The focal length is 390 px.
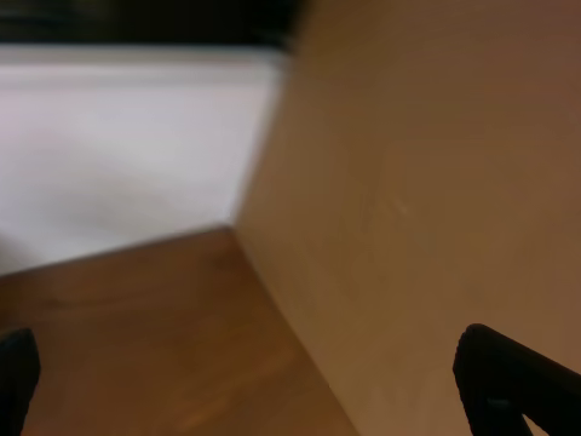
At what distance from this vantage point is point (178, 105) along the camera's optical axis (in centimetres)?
58.6

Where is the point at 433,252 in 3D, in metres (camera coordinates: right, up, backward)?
(0.184, -0.045, -0.531)

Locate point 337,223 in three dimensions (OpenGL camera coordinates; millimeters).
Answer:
(73, -9, -641)

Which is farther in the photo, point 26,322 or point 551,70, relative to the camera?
point 26,322

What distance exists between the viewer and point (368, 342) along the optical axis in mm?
633

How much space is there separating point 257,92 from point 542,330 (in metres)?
0.512

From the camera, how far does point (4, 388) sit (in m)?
0.078

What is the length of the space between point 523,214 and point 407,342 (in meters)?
0.238

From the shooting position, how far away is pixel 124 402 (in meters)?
0.565

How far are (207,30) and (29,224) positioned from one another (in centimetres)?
41.3

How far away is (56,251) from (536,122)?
0.722 metres

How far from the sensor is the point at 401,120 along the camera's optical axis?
1.740 ft

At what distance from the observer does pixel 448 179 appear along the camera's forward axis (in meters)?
0.500

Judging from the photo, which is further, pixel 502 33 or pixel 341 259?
pixel 341 259

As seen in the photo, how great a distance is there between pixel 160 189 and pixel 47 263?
9.58 inches

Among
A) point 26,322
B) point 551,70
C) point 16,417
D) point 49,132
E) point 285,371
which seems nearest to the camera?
point 16,417

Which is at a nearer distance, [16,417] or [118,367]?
[16,417]

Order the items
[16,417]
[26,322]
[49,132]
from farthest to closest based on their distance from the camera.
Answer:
1. [26,322]
2. [49,132]
3. [16,417]

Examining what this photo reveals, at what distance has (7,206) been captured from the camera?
21.03 inches

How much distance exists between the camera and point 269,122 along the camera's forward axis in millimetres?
717

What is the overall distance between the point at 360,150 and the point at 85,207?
45.2 cm

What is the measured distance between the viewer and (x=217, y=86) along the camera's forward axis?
603mm

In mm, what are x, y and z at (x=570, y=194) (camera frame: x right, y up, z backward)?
(275, 23, -417)
